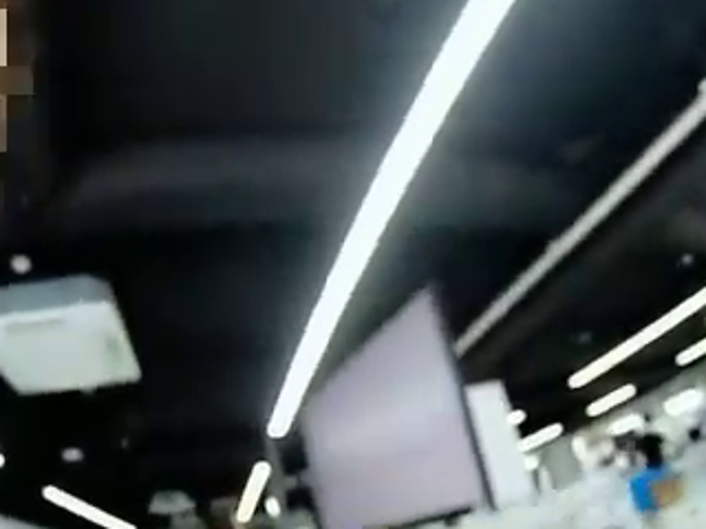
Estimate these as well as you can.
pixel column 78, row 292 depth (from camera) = 221.5 cm
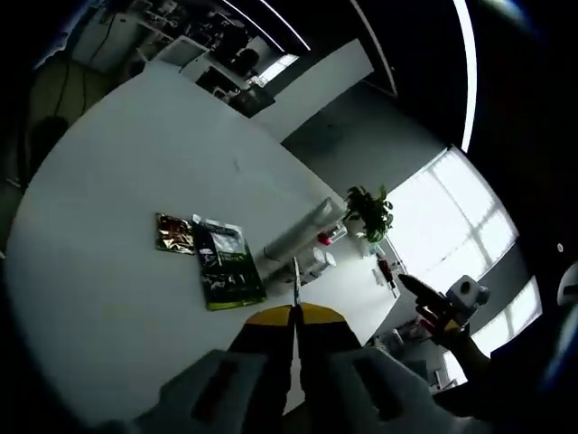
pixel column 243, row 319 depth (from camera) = 24.9 cm
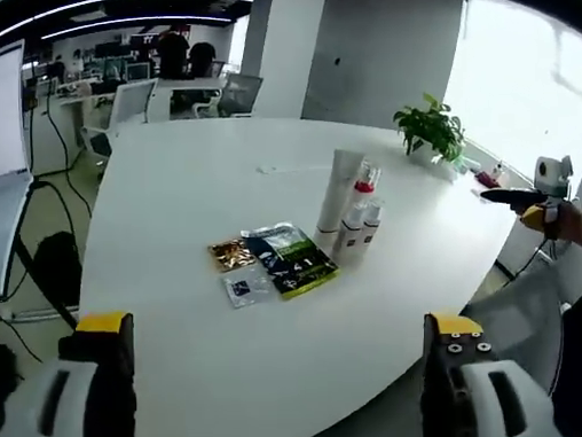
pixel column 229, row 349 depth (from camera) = 26.5 cm
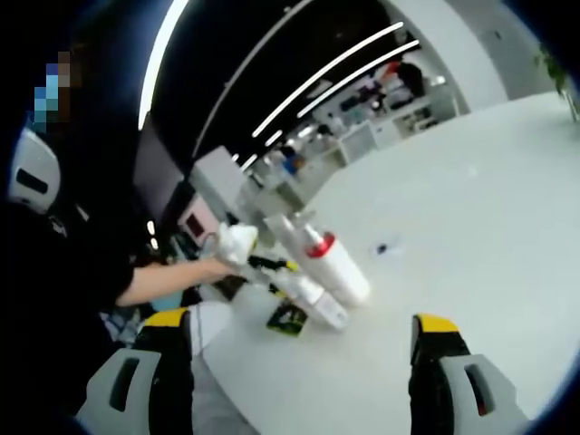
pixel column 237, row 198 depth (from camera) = 425.9 cm
